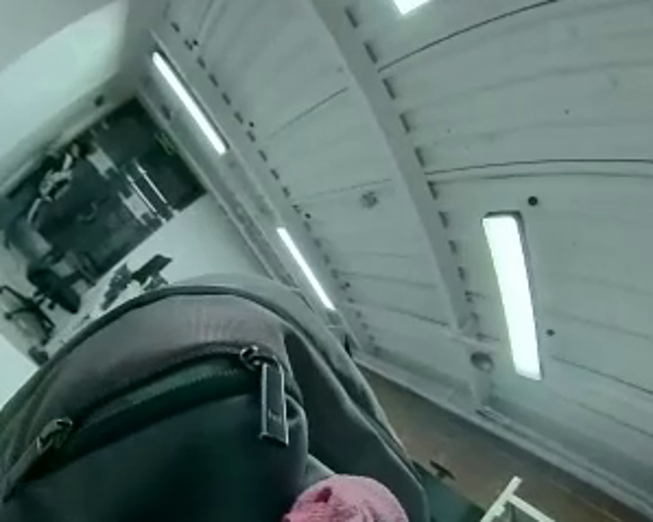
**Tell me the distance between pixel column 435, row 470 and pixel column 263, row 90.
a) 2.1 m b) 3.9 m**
b) 3.9 m

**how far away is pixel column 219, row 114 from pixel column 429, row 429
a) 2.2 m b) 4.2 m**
b) 4.2 m

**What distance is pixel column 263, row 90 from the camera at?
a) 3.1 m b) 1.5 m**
a) 3.1 m

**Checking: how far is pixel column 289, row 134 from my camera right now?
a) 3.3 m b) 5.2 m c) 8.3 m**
a) 3.3 m

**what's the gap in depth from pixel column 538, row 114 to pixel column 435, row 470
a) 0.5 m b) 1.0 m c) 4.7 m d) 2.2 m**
b) 1.0 m

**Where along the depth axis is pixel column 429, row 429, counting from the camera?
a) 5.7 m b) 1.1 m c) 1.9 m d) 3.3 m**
d) 3.3 m

